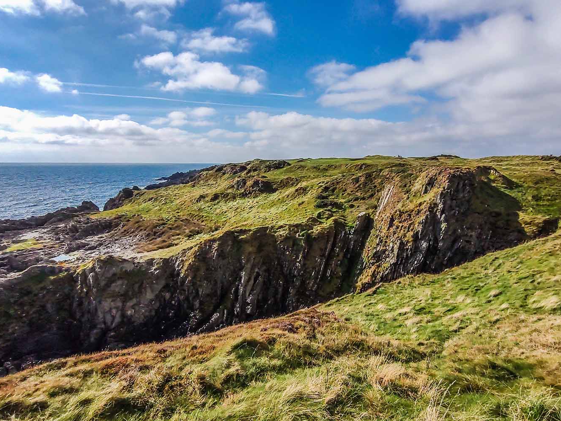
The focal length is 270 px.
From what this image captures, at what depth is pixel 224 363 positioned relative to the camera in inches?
485

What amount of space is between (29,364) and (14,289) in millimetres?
10802

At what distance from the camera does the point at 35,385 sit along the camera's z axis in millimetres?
11659

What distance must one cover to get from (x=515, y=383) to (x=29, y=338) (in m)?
44.2

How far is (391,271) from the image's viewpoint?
30.4 m

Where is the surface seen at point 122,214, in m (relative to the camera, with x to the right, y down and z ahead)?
(-42.67, 1.02, 76.61)

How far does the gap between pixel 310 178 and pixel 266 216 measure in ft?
89.1

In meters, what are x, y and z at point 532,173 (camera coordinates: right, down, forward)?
(36.22, -5.33, 37.82)

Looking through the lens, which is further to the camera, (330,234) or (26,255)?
(26,255)

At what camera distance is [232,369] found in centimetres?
1185

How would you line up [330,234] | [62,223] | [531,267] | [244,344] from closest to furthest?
[244,344]
[531,267]
[330,234]
[62,223]

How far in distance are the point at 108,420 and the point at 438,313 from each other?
20.6 metres

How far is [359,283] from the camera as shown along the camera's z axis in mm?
31265

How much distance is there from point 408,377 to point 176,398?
9034 millimetres

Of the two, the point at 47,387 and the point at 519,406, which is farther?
the point at 47,387

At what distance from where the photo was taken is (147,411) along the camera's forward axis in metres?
9.76

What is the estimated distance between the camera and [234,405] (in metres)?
9.37

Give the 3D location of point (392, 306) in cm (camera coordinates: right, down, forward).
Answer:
(978, 841, 2354)

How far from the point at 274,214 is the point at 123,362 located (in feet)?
123

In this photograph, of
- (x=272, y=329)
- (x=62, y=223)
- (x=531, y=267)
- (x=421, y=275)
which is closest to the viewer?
(x=272, y=329)

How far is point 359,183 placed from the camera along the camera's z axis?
52027 mm

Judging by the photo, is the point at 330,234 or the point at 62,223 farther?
the point at 62,223

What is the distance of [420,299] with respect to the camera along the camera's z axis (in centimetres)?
2313
